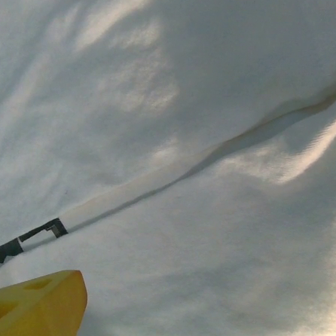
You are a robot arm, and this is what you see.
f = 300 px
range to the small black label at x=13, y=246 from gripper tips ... 7.3 inches
